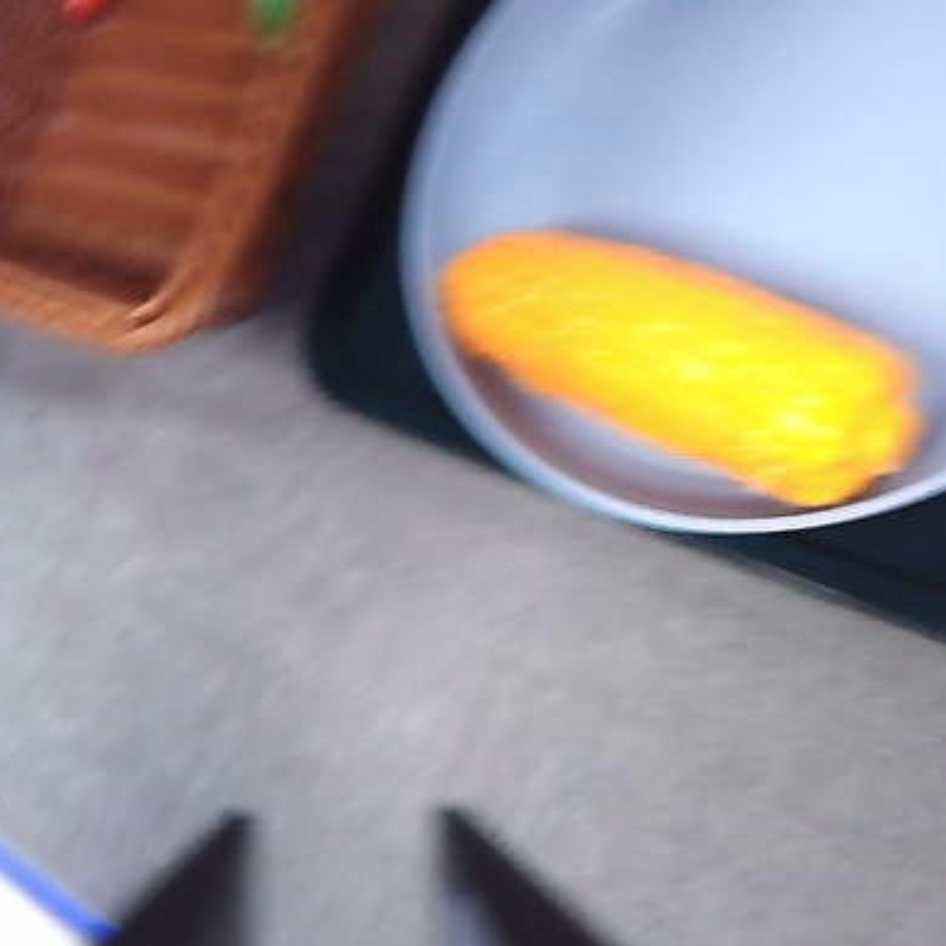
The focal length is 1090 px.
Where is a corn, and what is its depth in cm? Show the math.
Pixel: (677, 367)
Edges: (645, 445), (712, 270)
Apparent size = √((712 − 645)² + (445 − 270)²) = 187 px
Physical size ≈ 4.6 cm
Depth = focal length × physical size ÷ apparent size = 1090 × 4.6 ÷ 187 = 26.8 cm
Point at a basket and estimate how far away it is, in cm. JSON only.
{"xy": [103, 149], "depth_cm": 43.2}
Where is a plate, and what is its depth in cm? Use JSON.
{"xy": [855, 149], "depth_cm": 29.8}
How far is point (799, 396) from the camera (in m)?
0.251
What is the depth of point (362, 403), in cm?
35.4
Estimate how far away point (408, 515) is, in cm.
34.7
